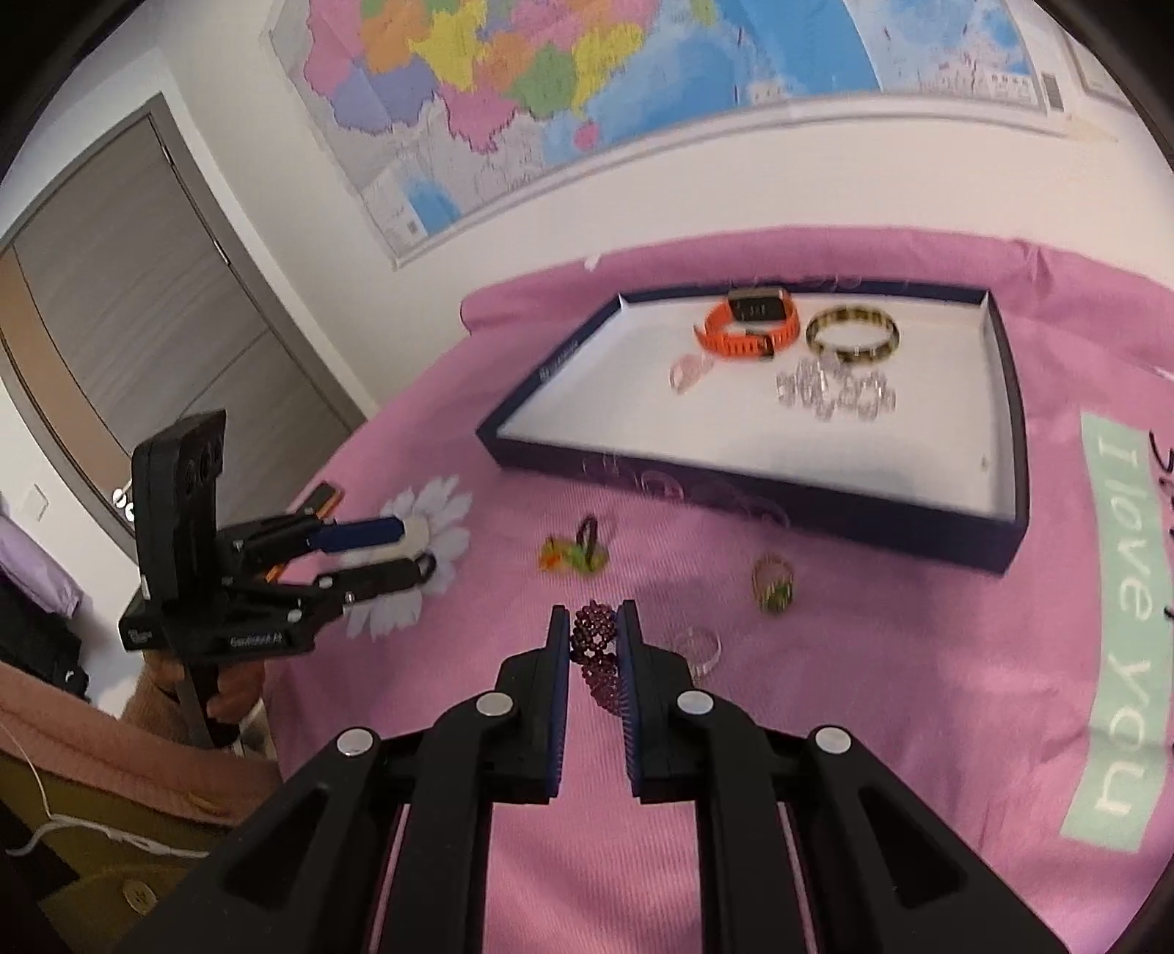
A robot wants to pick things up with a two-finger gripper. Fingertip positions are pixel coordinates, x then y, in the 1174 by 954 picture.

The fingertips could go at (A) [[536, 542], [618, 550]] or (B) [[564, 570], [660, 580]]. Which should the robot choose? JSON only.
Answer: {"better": "A", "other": "slips"}

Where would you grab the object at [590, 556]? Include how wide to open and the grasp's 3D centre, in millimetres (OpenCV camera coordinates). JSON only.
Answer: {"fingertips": [[533, 530], [629, 571]], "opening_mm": 67, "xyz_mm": [-6, 19, 214]}

